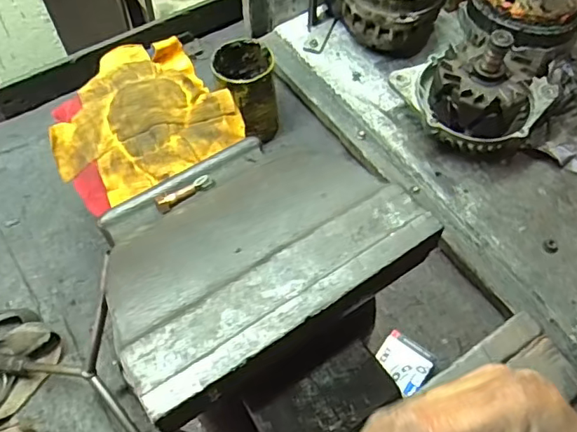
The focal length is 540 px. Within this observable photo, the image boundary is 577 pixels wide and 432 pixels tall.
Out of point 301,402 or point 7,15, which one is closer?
point 301,402

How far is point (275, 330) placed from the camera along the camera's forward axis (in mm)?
289

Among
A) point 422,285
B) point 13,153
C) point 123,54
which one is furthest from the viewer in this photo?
point 13,153

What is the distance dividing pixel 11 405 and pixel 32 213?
224 mm

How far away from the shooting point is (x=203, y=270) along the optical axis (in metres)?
0.32

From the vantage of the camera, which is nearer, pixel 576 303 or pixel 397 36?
pixel 576 303

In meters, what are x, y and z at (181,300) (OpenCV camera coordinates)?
(-0.062, 0.049, 0.310)

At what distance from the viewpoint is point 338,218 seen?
33.0 centimetres

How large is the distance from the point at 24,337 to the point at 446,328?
0.43m

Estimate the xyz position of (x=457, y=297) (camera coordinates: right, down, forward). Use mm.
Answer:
(190, 91, 599)

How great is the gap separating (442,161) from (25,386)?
0.53 metres

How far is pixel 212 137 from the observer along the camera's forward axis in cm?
49.6

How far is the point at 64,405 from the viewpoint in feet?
1.74

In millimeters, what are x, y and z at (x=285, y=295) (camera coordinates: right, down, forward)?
(-1, 45, 302)

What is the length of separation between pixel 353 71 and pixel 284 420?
0.50 meters

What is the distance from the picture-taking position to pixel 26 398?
1.771ft

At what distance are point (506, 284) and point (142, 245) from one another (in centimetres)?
40.4

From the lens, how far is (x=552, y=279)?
574 millimetres

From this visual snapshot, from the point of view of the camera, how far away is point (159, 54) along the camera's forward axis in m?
0.54

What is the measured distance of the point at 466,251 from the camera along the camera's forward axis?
59.8 cm

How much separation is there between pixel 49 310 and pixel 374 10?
521 millimetres

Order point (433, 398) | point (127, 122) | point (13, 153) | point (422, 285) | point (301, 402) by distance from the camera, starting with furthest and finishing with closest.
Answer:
point (13, 153)
point (422, 285)
point (127, 122)
point (301, 402)
point (433, 398)

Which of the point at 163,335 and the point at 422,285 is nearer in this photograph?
the point at 163,335
